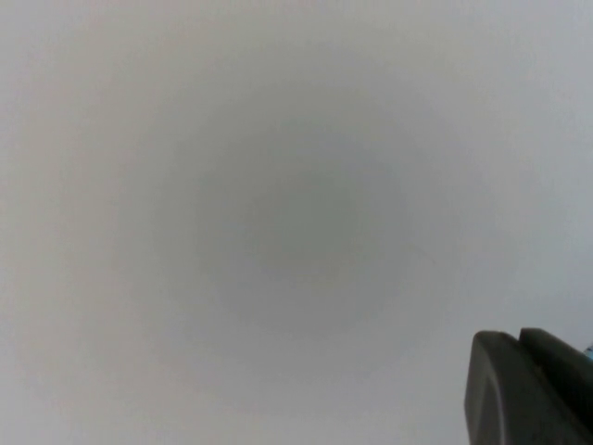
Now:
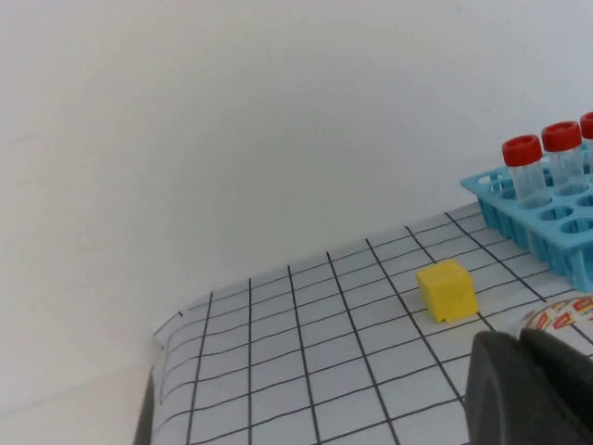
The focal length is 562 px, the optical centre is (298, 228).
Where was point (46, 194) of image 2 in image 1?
out of view
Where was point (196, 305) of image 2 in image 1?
out of view
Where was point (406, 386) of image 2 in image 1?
out of view
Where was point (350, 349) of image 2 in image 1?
out of view
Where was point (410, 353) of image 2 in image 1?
out of view
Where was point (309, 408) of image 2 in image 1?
out of view
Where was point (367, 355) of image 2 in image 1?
out of view
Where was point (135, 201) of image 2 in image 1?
out of view
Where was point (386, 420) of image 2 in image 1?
out of view
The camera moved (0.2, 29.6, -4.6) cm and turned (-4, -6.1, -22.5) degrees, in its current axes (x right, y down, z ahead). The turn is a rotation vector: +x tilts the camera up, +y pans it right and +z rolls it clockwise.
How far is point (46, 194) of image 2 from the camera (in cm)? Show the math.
Match in image 1: out of view, so can't triangulate
Depth ~ 63.6 cm
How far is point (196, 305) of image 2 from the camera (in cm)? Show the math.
Match in image 1: out of view, so can't triangulate
Depth ~ 68.9 cm
